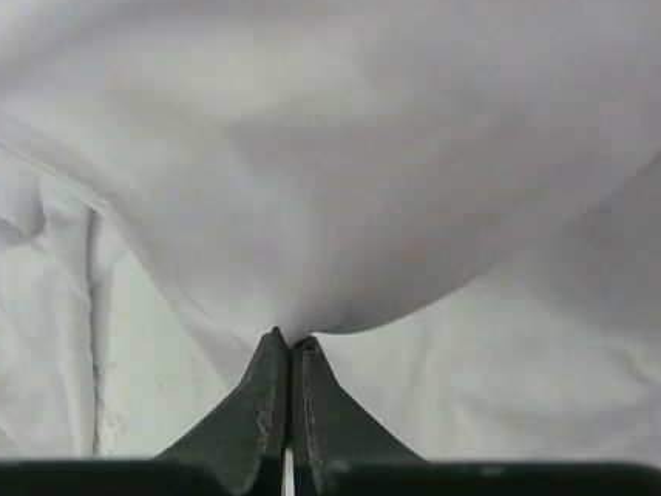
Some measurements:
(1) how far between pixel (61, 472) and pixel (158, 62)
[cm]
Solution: 23.5 centimetres
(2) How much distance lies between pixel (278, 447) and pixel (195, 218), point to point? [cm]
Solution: 18.2 centimetres
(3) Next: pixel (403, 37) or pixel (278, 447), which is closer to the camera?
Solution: Pixel (278, 447)
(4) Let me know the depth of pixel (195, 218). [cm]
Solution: 25.4 centimetres
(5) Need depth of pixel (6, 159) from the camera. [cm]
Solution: 33.3 centimetres
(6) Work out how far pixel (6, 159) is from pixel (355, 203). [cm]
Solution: 22.8 centimetres
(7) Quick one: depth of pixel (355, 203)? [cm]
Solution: 21.5 centimetres
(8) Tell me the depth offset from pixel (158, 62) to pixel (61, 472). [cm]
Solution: -21.1 centimetres
